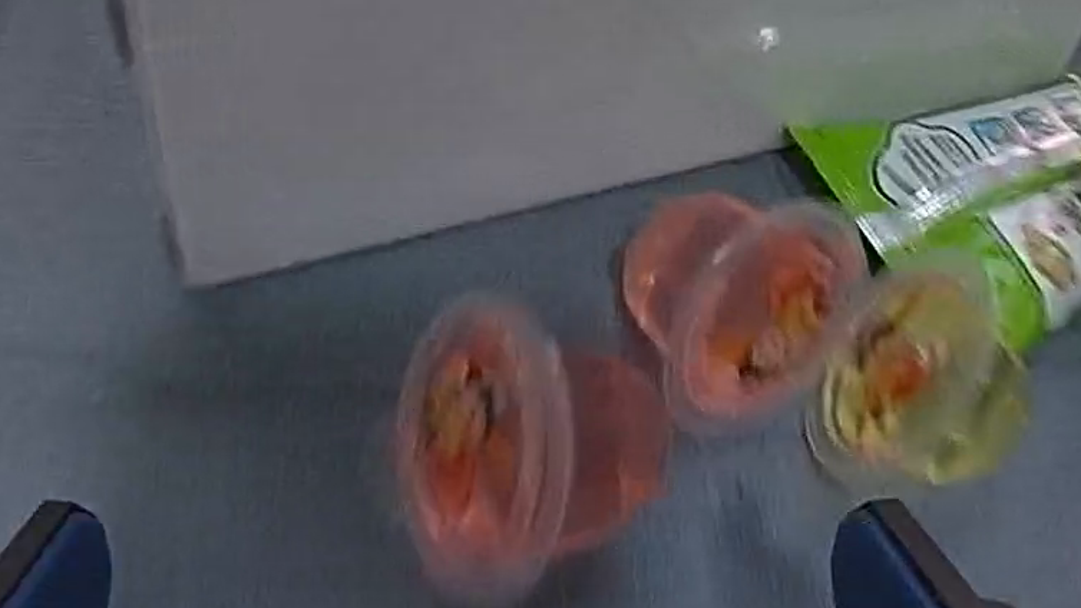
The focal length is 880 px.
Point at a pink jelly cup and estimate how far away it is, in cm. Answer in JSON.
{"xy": [528, 449], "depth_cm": 12.2}
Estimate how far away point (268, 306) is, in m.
0.167
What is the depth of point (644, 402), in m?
0.141
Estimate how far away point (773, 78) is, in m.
0.187
